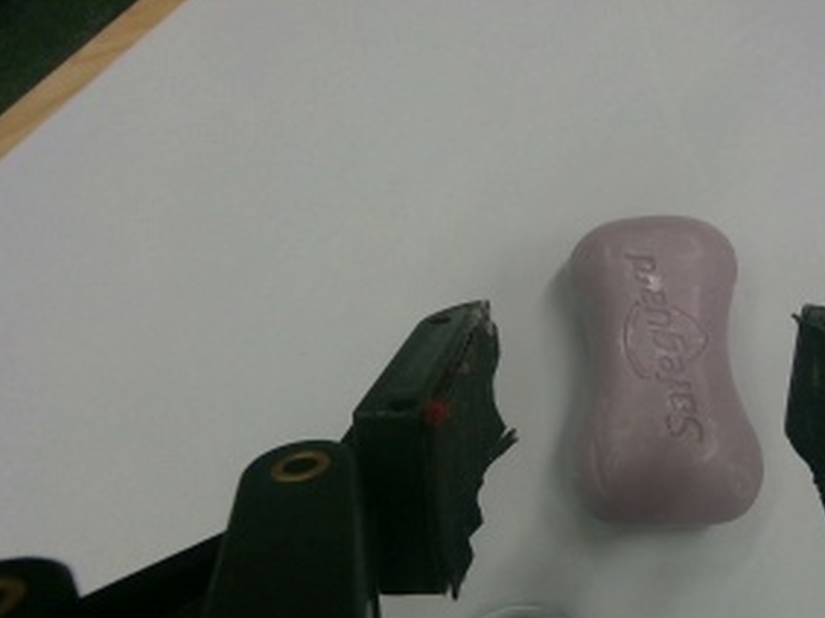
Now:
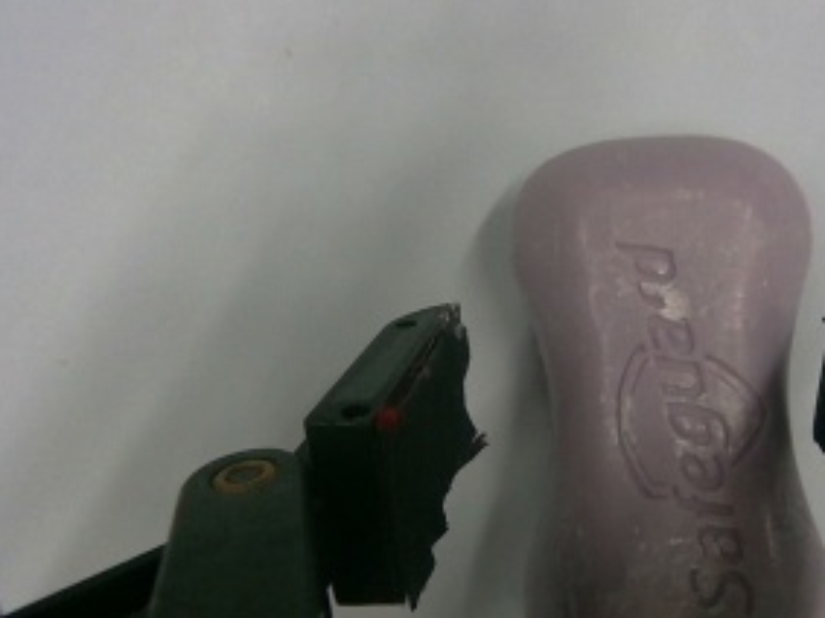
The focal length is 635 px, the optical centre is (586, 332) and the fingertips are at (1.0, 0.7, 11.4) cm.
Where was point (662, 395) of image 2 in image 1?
[648, 326]
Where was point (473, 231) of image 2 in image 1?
[546, 283]
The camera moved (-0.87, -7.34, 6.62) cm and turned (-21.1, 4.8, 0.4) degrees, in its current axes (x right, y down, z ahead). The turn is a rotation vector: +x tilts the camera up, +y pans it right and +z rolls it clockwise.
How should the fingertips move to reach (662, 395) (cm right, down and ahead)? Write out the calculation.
Same point in image 1: (648, 326)
Lens distortion: small
Corrected for the turn = (648, 326) rotated by (21.1, -4.8, -0.4) degrees = (596, 80)
Shift in y = 80 - 395 = -315 px
Pixels from centre = 80 - 332 = -252 px
Depth = (focal length * move down - pixels from centre * move ahead) / shift = (635 * (-7.34) - (-252) * 6.62) / (-315) = (-4660.9 - (-1668.24)) / (-315) = -2992.66 / (-315) = 9.5 cm
Right of the camera = (x - centre x) * depth / focal length = (662 - 586) * 9.5 / 635 = 1.1 cm
Down from the camera = (y - centre y) * depth / focal length = (395 - 332) * 9.5 / 635 = 0.9 cm
From the fingertips = (right, down, depth) - fingertips = (1.1, 0.9, 9.5) - (1.0, 0.7, 11.4) = (0.1, 0.2, -1.9) cm
Would closing now pinch that exact spot? yes
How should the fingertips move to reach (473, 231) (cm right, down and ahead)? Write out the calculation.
Same point in image 1: (546, 283)
Lens distortion: small
Corrected for the turn = (546, 283) rotated by (21.1, -4.8, -0.4) degrees = (483, 28)
Shift in y = 28 - 231 = -203 px
Pixels from centre = 28 - 332 = -304 px
Depth = (focal length * move down - pixels from centre * move ahead) / shift = (635 * (-7.34) - (-304) * 6.62) / (-203) = (-4660.9 - (-2012.48)) / (-203) = -2648.42 / (-203) = 13.0 cm
Right of the camera = (x - centre x) * depth / focal length = (473 - 586) * 13.0 / 635 = -2.3 cm
Down from the camera = (y - centre y) * depth / focal length = (231 - 332) * 13.0 / 635 = -2.1 cm
From the fingertips = (right, down, depth) - fingertips = (-2.3, -2.1, 13.0) - (1.0, 0.7, 11.4) = (-3.3, -2.8, 1.6) cm
Would closing now pinch that exact spot? no
